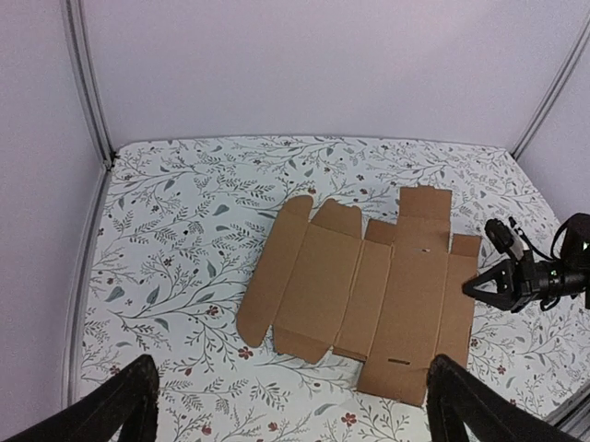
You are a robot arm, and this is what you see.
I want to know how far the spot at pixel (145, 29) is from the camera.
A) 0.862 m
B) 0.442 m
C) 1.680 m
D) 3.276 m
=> B
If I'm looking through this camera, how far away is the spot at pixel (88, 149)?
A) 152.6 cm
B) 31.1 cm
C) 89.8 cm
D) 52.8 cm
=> D
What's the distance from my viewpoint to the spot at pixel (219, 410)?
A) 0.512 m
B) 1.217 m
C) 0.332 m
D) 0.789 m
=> C
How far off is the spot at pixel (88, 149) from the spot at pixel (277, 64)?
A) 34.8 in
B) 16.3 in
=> B
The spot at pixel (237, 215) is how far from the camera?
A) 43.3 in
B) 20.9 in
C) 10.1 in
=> B
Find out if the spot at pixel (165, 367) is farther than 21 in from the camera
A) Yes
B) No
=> B
